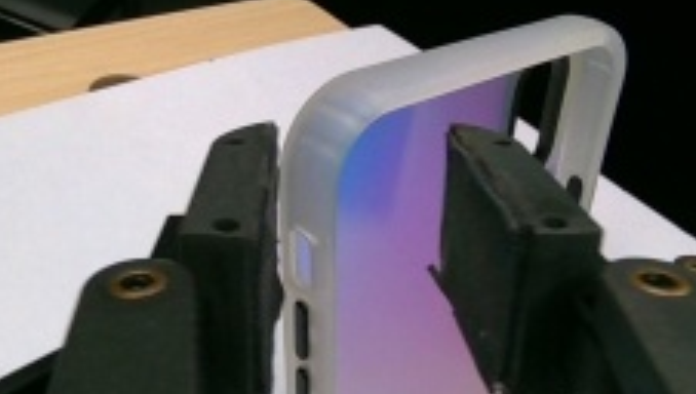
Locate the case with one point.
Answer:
(392,333)

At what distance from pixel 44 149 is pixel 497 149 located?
0.311 meters

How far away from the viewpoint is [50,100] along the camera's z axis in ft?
1.356

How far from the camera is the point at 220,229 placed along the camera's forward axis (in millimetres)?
79

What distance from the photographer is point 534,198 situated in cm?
8.4

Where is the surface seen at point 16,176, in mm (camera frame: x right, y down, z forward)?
(-167, -10, 329)

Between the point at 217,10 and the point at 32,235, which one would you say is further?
the point at 217,10

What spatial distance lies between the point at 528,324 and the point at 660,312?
0.053 feet

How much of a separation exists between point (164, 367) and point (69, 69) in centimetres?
43.2

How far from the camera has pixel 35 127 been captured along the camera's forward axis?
0.360m

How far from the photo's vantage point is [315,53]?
1.681ft

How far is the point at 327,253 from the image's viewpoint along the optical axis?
0.089 metres

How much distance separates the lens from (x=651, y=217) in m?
0.481

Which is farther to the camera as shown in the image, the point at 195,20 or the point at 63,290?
the point at 195,20

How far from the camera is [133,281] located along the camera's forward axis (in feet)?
0.241

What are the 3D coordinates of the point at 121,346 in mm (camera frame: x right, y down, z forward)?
(-22, 14, 63)

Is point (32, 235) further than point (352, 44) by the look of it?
No
